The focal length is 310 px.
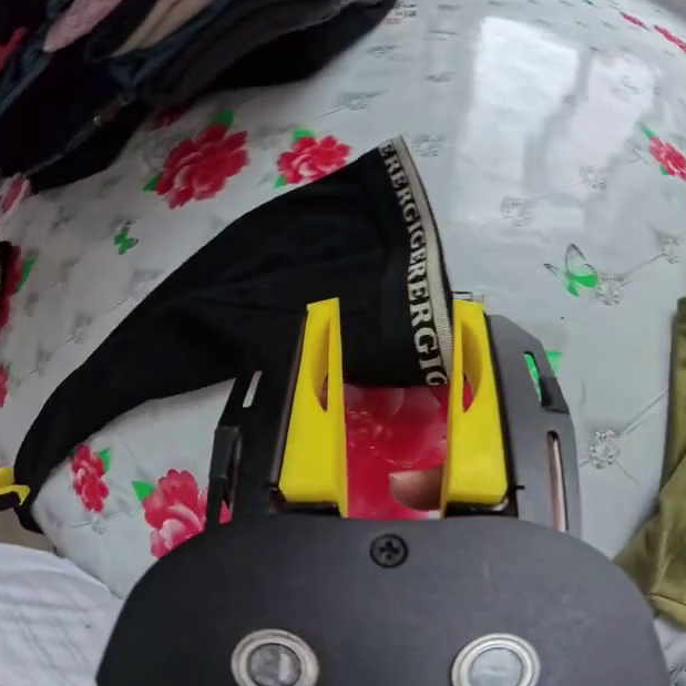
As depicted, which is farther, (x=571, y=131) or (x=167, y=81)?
(x=167, y=81)

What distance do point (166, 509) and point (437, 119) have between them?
1.541ft

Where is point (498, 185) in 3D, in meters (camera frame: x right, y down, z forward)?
(0.141, -0.142, 0.237)

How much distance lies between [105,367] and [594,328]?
441 mm

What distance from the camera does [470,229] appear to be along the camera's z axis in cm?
23.5

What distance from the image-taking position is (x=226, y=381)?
25.4cm

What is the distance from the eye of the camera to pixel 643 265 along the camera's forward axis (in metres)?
0.195

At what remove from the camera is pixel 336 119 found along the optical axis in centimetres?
28.6

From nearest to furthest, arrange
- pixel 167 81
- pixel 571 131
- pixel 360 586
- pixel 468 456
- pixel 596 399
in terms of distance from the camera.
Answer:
pixel 360 586 < pixel 468 456 < pixel 596 399 < pixel 571 131 < pixel 167 81

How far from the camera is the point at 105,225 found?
0.331 meters

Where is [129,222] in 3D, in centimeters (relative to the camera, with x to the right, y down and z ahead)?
(-27.1, -14.1, 32.0)

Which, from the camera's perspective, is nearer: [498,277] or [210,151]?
[498,277]

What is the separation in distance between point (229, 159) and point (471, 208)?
0.883 ft

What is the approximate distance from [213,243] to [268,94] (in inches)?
9.06

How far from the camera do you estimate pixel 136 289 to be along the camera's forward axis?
295mm

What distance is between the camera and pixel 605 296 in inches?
7.87

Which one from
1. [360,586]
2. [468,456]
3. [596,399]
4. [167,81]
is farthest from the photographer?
[167,81]

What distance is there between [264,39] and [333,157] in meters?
0.178

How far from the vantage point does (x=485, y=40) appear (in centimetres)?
27.7

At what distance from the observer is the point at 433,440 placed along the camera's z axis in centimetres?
21.2

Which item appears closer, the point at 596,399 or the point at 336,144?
the point at 596,399

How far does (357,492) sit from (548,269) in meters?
0.231

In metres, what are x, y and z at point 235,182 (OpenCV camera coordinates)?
(-0.119, -0.167, 0.295)
